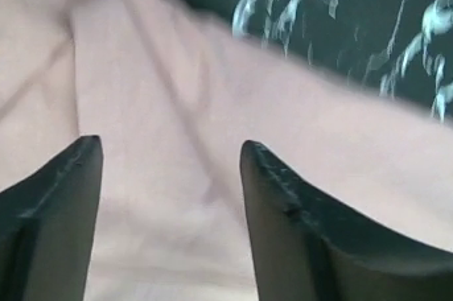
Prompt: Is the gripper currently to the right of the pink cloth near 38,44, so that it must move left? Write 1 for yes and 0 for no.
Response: 1

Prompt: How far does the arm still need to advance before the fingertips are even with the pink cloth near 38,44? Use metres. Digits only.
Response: 0.110

